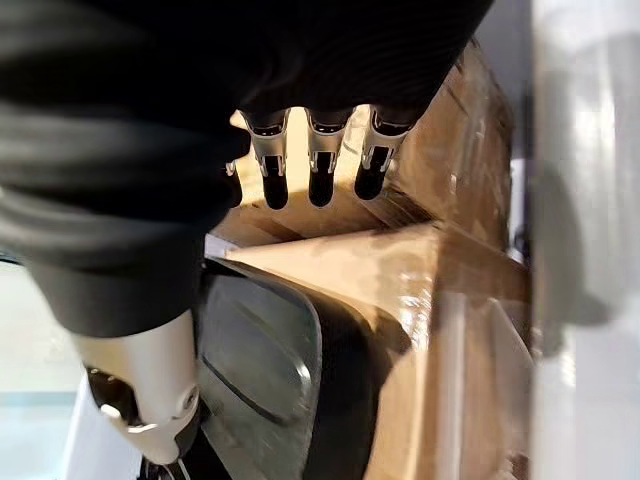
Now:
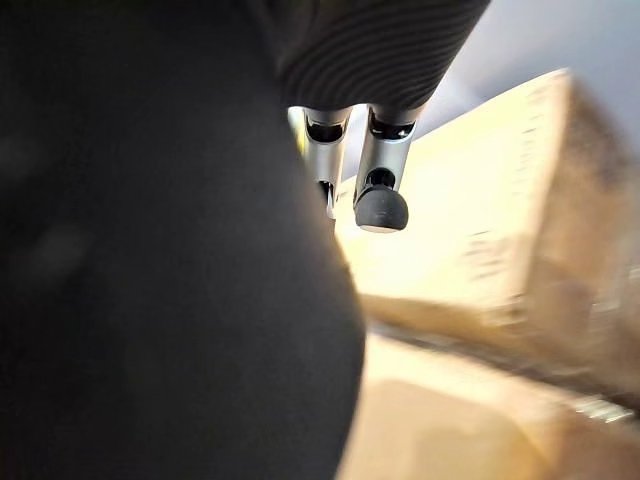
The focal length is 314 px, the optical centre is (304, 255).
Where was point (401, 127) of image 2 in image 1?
on the gripper
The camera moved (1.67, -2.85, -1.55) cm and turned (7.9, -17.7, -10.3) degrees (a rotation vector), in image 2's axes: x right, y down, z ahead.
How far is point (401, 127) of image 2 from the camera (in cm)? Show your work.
Same point in image 1: it moves with the camera, so can't triangulate
Estimated depth ≈ 11.6 cm
